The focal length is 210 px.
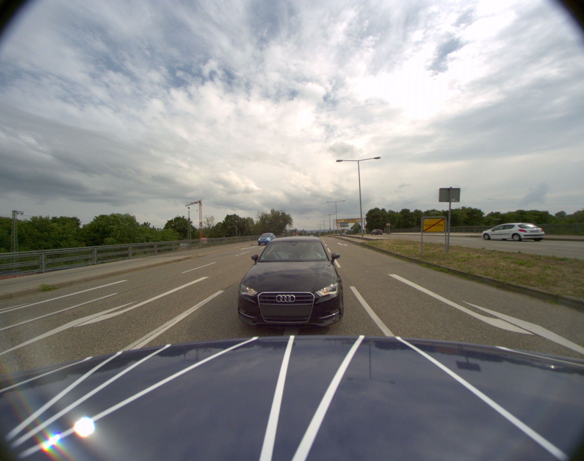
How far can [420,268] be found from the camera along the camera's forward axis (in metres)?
8.39

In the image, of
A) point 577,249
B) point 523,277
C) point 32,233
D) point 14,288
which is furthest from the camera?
point 32,233

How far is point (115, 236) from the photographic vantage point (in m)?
65.7

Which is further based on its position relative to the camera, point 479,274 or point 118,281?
point 118,281

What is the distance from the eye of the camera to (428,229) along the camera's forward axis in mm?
9052

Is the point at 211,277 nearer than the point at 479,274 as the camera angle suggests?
No

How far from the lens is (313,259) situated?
507cm

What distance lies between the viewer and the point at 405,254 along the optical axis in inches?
422

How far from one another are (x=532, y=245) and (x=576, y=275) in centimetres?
1182

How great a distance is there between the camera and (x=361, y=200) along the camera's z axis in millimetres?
26701

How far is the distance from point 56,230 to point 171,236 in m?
29.8

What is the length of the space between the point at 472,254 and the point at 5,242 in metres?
98.6

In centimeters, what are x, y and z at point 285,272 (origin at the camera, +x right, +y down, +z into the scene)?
(-13, 77, 382)

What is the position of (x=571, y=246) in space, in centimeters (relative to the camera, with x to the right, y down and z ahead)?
(1674, 98, 1226)

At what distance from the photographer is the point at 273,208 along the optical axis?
72.1 m

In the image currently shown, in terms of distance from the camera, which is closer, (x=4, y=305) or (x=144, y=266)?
(x=4, y=305)

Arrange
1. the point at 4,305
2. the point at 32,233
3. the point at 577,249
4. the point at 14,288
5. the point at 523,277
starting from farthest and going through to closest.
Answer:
the point at 32,233 → the point at 577,249 → the point at 14,288 → the point at 4,305 → the point at 523,277

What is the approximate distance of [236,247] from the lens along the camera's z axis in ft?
75.9

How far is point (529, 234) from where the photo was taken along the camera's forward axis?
604 inches

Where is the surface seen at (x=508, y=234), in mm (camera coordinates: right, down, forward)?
(17720, 284, 16765)

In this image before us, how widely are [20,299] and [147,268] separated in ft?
15.6

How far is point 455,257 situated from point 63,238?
93.4 meters

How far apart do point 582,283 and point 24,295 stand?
1502 cm
